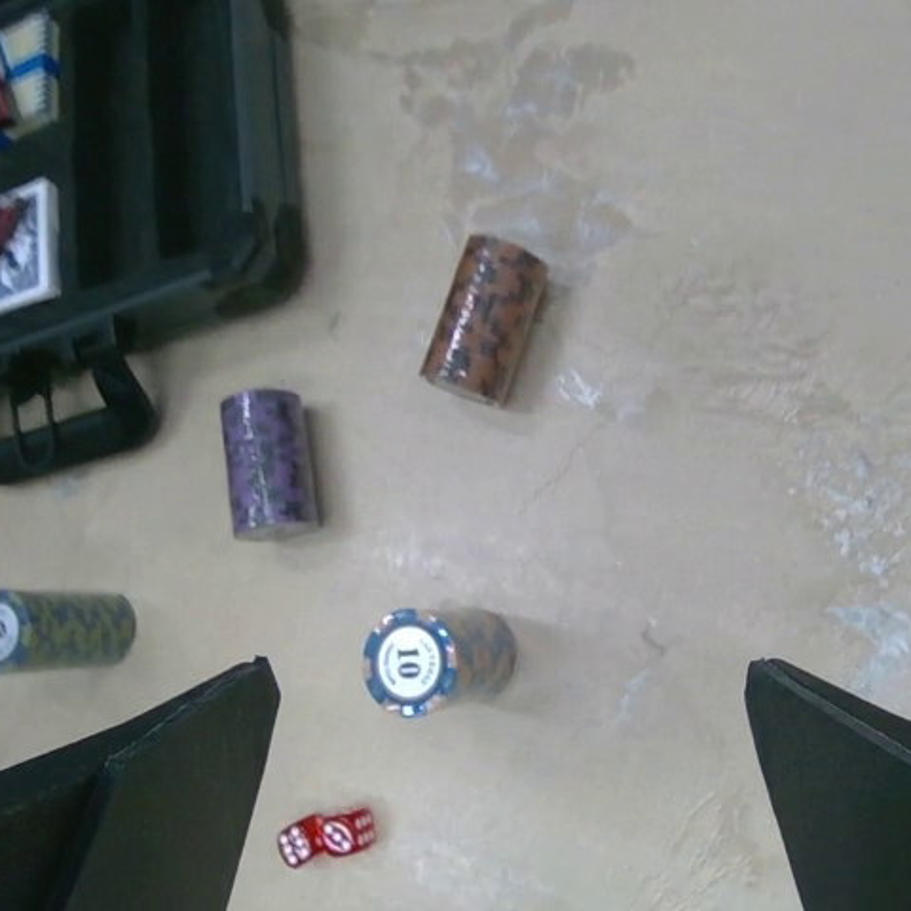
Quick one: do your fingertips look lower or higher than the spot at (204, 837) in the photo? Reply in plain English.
In the photo, the fingertips appear higher than the spot at (204, 837).

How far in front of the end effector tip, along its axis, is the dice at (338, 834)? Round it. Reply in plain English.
The dice at (338, 834) lies ahead of the gripper tips, along the gripper axis, by 8 cm.

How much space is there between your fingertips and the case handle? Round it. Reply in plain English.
The straight-line distance between the gripper tips and the case handle is 37 cm.

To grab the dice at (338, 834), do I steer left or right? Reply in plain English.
To reach the dice at (338, 834), the hand has to go left.

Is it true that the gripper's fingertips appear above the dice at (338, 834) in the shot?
Yes.

